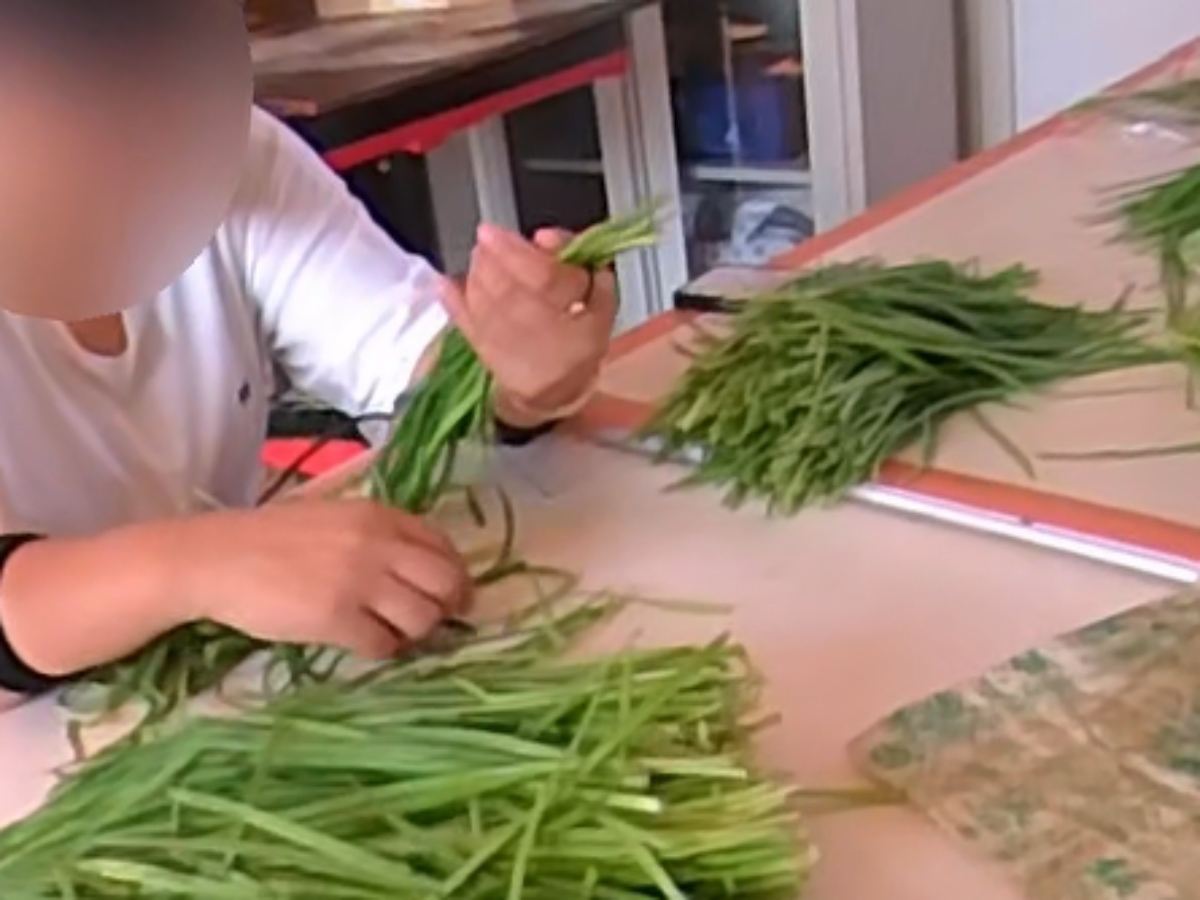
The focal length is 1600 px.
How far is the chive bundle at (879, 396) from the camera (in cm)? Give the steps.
Opposite edges: (698, 483), (1119, 306)
True span ≈ 27.4 cm
Apparent span = √((1119 - 698)² + (483 - 306)²) = 457 px
Depth = focal length × true span / apparent span = 1600 × 27.4 / 457 = 95.9 cm
